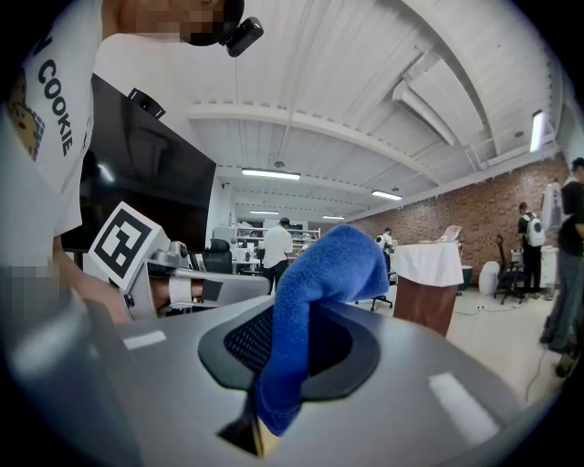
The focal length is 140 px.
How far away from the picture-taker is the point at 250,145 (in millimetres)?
2275

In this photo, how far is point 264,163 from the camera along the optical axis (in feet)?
9.425

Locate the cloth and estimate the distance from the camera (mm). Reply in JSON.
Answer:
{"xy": [319, 273], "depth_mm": 85}

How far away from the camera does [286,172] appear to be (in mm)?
2534

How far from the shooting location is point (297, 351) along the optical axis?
7.4 centimetres

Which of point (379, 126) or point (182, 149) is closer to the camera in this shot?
point (182, 149)

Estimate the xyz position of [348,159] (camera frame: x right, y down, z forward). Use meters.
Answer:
(1.136, -1.466, 2.556)

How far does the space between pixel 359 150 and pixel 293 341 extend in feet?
9.732

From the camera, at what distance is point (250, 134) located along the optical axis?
1.997 m

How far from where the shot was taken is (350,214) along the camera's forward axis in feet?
16.766

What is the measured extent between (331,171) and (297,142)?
1.204 metres

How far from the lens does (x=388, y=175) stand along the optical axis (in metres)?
2.922

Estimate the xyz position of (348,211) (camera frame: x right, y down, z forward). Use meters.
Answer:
(2.007, -0.690, 4.806)

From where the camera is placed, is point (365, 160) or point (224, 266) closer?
point (224, 266)

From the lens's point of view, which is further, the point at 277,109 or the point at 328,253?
the point at 277,109

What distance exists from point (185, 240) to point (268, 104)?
191.0 cm

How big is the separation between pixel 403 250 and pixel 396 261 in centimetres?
9.8

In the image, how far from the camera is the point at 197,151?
0.764 m
